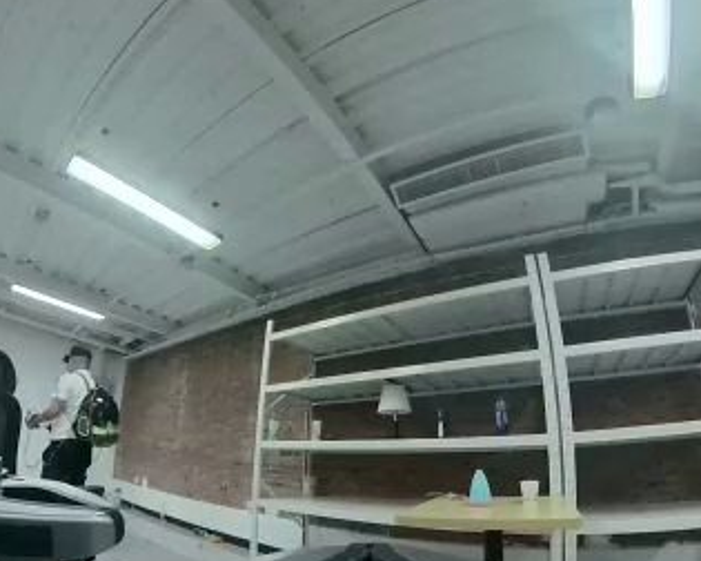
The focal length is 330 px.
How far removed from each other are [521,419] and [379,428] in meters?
1.073

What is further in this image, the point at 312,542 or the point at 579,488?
the point at 312,542

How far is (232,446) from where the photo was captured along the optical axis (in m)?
3.146

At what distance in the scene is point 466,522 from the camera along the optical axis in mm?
781

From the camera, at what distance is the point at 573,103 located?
5.889ft

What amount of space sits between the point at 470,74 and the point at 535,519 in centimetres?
212.3

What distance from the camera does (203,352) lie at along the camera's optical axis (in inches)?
162.11

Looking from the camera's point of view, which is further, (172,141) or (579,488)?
(172,141)

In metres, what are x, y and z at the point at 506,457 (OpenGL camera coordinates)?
(1.009, -1.089, -1.813)

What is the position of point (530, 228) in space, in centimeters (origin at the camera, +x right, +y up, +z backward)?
(129.7, 43.4, -234.7)

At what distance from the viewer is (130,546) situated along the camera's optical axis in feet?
7.368

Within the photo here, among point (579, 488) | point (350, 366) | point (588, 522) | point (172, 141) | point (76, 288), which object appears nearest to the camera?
point (588, 522)

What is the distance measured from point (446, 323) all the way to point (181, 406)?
140.74 inches

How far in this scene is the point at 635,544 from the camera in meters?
1.138

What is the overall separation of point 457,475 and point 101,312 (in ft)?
14.712

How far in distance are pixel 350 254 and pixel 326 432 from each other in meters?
1.696

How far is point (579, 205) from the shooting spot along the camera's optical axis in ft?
6.783

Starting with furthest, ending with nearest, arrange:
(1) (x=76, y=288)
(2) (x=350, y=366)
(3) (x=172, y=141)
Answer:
(1) (x=76, y=288) → (2) (x=350, y=366) → (3) (x=172, y=141)

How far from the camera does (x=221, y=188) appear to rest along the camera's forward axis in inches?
103.14

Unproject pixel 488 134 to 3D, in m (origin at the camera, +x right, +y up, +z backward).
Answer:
(0.855, 0.970, -2.105)

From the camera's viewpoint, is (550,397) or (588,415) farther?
(588,415)

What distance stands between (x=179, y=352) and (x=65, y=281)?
1784 millimetres

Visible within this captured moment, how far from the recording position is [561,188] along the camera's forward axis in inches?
78.00
